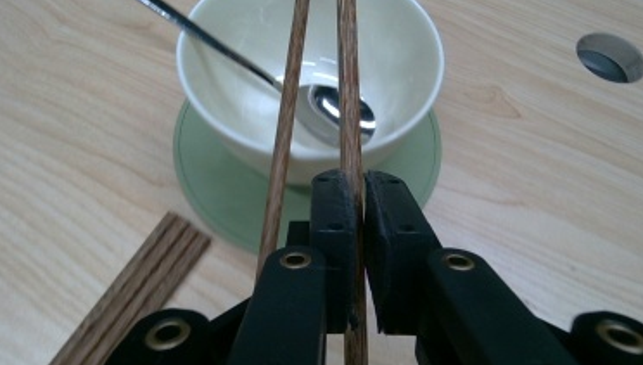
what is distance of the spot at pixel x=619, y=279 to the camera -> Approximately 7.9 inches.
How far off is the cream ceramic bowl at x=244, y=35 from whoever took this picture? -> Around 8.1 inches.
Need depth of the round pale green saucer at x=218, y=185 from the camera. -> Around 8.3 inches.
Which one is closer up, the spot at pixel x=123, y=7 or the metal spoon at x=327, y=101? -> It looks like the metal spoon at x=327, y=101 is nearer.
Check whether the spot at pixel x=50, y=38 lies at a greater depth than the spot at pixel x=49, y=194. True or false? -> True
